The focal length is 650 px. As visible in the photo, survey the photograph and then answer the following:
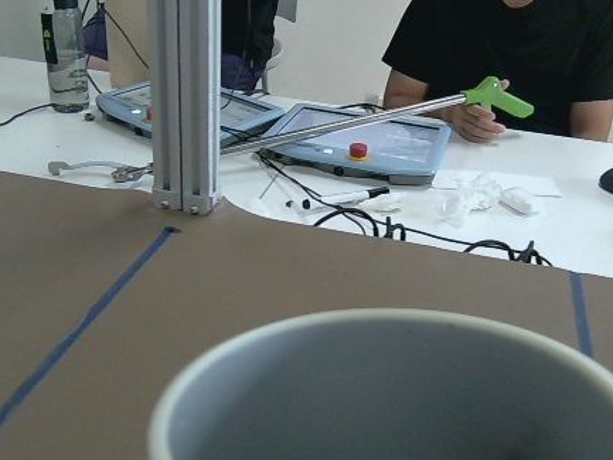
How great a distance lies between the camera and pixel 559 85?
53.49 inches

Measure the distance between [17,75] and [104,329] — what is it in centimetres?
105.4

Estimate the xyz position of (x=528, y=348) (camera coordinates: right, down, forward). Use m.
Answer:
(0.044, 0.024, 0.130)

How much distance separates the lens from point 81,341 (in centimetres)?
51.2

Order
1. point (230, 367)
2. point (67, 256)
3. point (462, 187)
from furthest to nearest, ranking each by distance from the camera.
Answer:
1. point (462, 187)
2. point (67, 256)
3. point (230, 367)

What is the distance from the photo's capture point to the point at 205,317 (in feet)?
1.794

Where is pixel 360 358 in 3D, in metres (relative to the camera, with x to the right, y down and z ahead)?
(0.012, 0.028, 0.144)

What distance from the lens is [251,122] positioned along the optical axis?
113.3 centimetres

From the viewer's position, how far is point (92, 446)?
42.6cm

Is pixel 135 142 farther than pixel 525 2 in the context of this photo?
No

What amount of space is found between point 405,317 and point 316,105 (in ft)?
3.719

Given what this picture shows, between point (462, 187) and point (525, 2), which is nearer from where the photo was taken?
point (462, 187)

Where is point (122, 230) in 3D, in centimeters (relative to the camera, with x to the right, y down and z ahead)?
(-18.3, 0.0, 65.9)

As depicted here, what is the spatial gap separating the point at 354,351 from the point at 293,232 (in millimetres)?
531

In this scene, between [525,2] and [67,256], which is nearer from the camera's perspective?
[67,256]

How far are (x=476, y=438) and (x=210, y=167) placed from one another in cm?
54.2

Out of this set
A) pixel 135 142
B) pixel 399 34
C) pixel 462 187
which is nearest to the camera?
pixel 462 187

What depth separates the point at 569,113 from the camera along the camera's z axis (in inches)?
54.67

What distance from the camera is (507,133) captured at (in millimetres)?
1254

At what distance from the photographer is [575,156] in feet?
3.852

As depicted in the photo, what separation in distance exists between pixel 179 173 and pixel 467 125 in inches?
26.97

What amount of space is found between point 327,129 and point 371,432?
0.947 meters

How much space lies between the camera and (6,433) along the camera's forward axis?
0.432 m
